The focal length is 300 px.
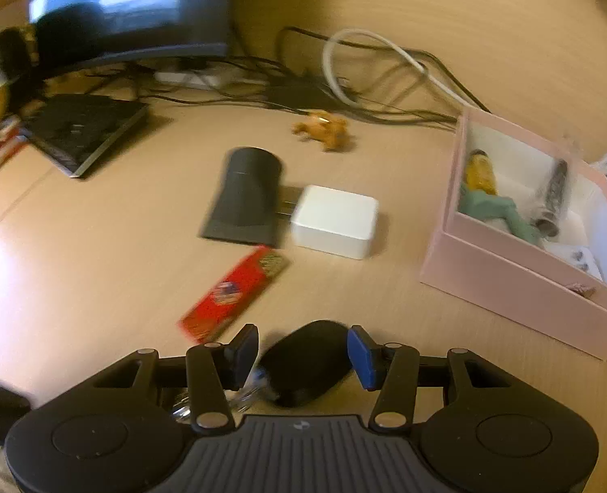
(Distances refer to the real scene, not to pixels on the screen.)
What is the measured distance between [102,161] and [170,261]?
218mm

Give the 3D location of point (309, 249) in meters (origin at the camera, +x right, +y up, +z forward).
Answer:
(0.004, -0.002, 0.213)

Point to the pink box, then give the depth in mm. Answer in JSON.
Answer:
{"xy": [520, 253], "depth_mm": 136}

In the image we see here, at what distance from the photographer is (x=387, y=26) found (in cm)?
29.6

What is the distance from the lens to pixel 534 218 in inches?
8.50

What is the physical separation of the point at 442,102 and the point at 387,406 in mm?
389

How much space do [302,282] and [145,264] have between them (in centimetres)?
11.9

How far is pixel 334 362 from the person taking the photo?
0.481 feet

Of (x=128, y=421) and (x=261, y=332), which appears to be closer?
(x=128, y=421)

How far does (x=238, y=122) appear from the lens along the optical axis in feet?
1.125

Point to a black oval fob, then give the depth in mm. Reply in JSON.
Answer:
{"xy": [304, 360], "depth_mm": 147}

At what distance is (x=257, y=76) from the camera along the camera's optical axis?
0.432 m

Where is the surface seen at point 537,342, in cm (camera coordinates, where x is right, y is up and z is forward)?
(16.6, -6.5, 15.8)

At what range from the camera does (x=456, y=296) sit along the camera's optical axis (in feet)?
0.606

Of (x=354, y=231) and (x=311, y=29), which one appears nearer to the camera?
(x=354, y=231)

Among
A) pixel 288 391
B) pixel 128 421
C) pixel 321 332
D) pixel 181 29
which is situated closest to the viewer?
pixel 128 421

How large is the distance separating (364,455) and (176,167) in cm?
30.5

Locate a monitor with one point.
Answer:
(135, 22)

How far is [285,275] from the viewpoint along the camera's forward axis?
19.8 centimetres

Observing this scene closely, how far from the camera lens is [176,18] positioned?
10.69 inches
